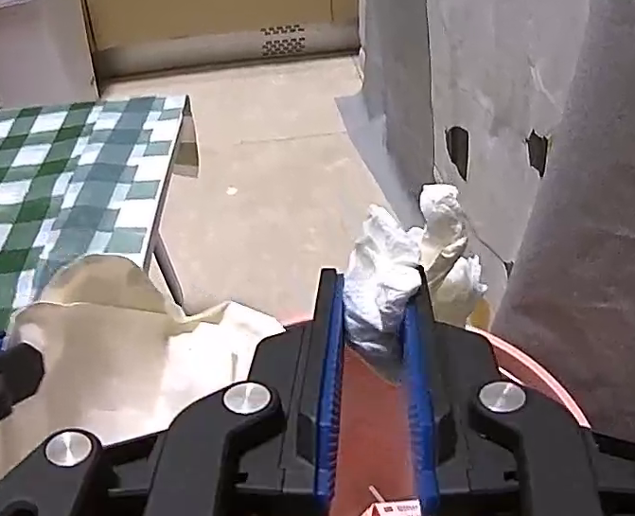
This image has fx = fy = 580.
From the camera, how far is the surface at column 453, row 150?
~588 millimetres

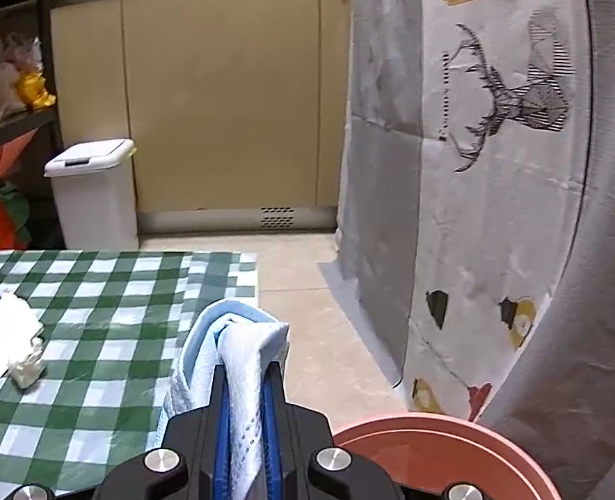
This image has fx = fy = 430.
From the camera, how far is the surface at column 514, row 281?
~442 millimetres

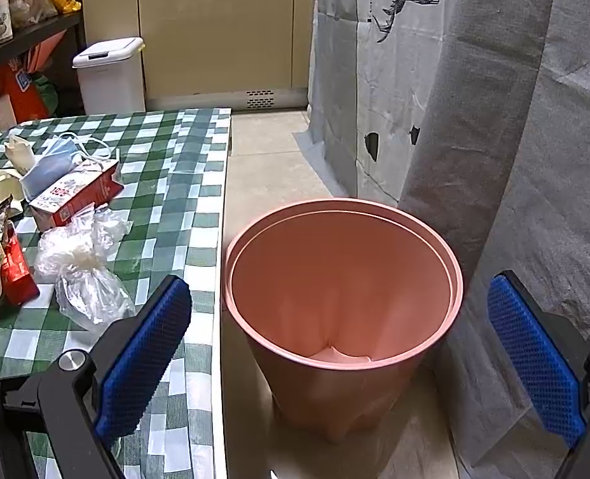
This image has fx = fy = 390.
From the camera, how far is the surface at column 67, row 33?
~1040 millimetres

